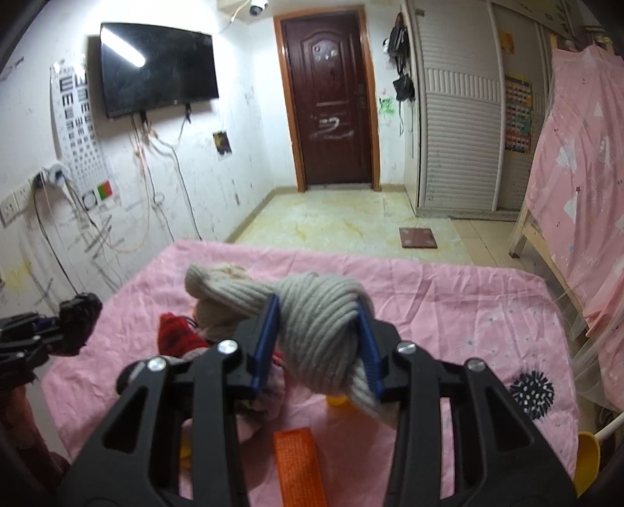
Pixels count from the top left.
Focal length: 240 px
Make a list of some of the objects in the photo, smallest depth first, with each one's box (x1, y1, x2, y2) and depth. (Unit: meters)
yellow plastic object: [326, 395, 349, 407]; 0.145 m
red plaid cloth: [158, 313, 208, 358]; 0.157 m
black bag: [393, 74, 415, 102]; 1.382 m
brown floor mat: [399, 228, 438, 248]; 1.677 m
dark red door: [283, 13, 372, 185]; 1.994 m

